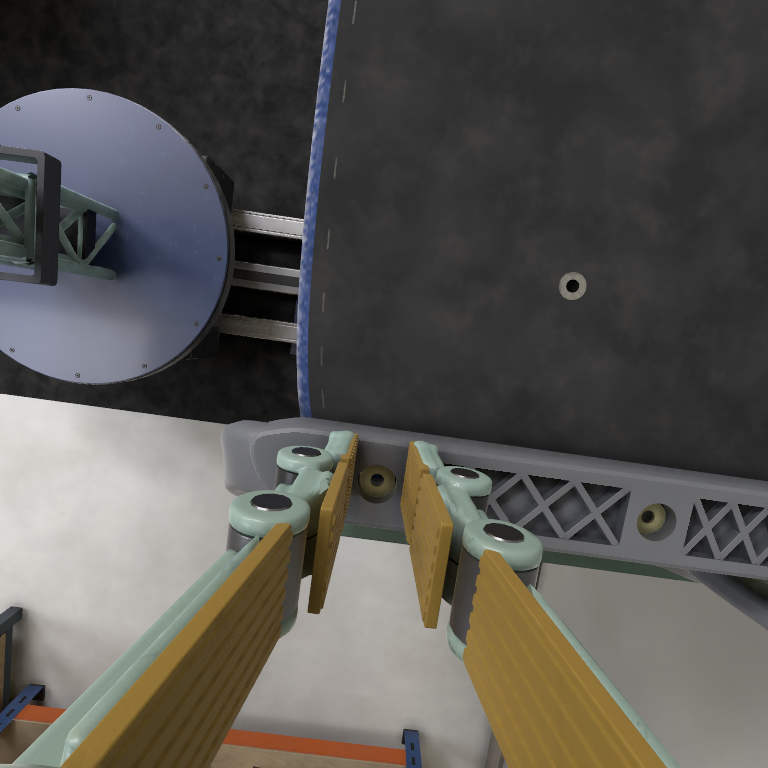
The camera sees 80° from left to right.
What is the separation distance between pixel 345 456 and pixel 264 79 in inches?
42.93

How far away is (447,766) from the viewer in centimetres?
119.4

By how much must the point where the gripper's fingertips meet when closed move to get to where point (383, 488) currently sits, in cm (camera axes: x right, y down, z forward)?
(0.2, 0.9, 3.4)

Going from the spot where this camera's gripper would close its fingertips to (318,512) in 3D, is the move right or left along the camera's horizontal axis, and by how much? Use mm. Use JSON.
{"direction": "left", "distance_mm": 19}

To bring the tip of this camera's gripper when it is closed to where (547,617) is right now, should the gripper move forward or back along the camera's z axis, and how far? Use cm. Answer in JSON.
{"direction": "back", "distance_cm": 10.7}

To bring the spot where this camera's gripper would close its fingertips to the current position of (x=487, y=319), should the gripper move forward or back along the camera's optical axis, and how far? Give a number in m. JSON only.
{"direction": "forward", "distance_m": 0.038}

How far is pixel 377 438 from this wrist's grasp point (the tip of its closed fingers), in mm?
30

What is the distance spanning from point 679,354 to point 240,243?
97.2cm

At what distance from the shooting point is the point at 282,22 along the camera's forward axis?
0.972 metres

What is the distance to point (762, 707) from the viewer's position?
0.467 m

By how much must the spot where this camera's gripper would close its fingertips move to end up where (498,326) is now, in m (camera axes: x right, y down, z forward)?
(0.061, -0.073, 0.039)

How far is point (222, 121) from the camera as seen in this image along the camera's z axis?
995 mm

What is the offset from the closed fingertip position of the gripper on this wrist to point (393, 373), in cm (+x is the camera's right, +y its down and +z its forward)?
(0.7, -4.9, 4.1)

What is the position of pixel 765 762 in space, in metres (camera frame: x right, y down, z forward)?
(0.382, 0.379, 0.455)

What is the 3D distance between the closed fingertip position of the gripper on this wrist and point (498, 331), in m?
0.101

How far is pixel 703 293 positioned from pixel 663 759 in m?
0.234

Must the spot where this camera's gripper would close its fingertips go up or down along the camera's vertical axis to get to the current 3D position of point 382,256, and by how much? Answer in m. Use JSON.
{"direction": "up", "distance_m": 0.108}

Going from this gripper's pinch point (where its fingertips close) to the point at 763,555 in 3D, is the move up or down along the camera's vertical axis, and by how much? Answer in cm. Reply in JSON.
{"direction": "down", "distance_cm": 4.2}

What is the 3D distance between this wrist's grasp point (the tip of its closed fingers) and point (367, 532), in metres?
0.290

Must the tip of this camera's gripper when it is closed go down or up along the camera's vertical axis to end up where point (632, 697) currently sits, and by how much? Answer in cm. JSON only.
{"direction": "down", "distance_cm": 41.7}
